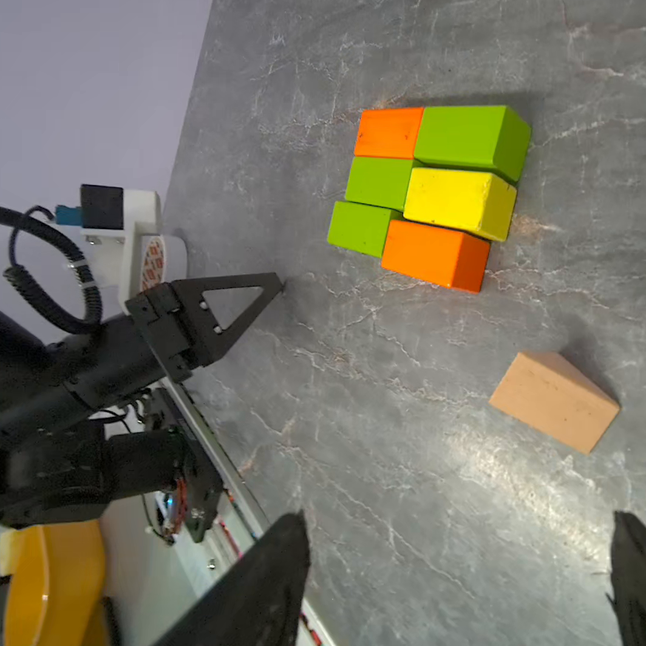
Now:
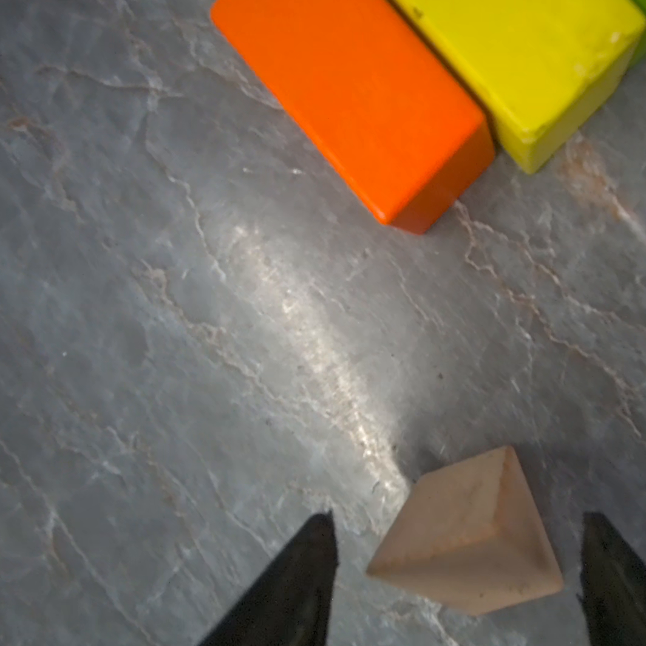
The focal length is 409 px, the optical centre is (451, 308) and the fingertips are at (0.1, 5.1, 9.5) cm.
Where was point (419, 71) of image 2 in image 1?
[439, 235]
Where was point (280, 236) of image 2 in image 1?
[432, 332]
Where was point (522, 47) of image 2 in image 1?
[462, 207]
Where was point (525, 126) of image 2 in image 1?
[474, 227]
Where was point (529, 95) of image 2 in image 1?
[470, 217]
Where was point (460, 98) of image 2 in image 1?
[454, 233]
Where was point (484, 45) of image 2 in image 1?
[452, 214]
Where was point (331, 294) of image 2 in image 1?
[458, 340]
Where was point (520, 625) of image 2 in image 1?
[615, 446]
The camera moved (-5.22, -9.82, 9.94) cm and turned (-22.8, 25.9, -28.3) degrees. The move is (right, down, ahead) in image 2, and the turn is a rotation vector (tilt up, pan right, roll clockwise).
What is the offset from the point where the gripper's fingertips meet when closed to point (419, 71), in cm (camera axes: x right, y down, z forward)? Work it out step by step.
Match in image 1: (439, 235)
Lens distortion: small
Corrected for the turn = (439, 235) rotated by (22.8, -25.9, 28.3) degrees = (322, -22)
Shift in x = 322 - 419 = -97 px
Pixels from centre = 322 - 451 = -129 px
Depth = (focal length * move right - pixels from centre * move ahead) / shift = (409 * (-5.22) - (-129) * 9.94) / (-97) = (-2134.98 - (-1282.26)) / (-97) = -852.72 / (-97) = 8.8 cm
Right of the camera: about -0.7 cm
Down from the camera: about -4.7 cm
Offset = (right, down, depth) - fingertips = (-0.7, -4.7, 8.8) - (0.1, 5.1, 9.5) = (-0.8, -9.8, -0.7) cm
Between the fingers? no
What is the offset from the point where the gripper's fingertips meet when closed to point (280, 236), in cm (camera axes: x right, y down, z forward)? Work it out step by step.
Match in image 1: (432, 332)
Lens distortion: small
Corrected for the turn = (432, 332) rotated by (22.8, -25.9, 28.3) degrees = (260, 91)
Shift in y = 91 - 236 = -145 px
Pixels from centre = 91 - 308 = -217 px
Depth = (focal length * move down - pixels from centre * move ahead) / shift = (409 * (-9.82) - (-217) * 9.94) / (-145) = (-4016.38 - (-2156.98)) / (-145) = -1859.4 / (-145) = 12.8 cm
Right of the camera: about -5.4 cm
Down from the camera: about -2.1 cm
Offset = (right, down, depth) - fingertips = (-5.4, -2.1, 12.8) - (0.1, 5.1, 9.5) = (-5.5, -7.2, 3.3) cm
Between the fingers? no
